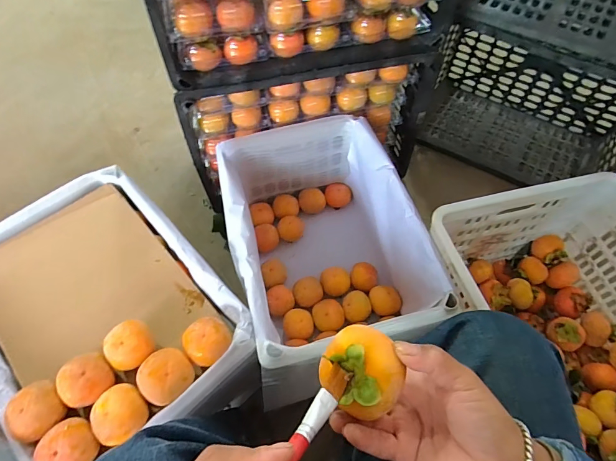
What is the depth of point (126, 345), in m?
0.448
